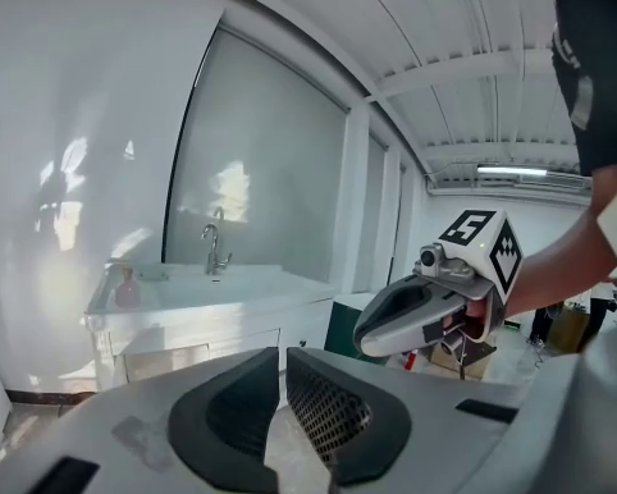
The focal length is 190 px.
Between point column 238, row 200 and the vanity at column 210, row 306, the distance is 33.6 inches.
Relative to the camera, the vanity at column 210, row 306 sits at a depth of 19.2 inches.
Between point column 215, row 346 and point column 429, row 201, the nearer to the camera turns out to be point column 215, row 346.
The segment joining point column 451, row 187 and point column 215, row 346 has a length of 185.7 inches.
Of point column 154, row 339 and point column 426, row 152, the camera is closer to point column 154, row 339.
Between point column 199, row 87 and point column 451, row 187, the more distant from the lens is point column 451, row 187.
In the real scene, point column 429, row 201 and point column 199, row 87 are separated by 168.5 inches, point to point.
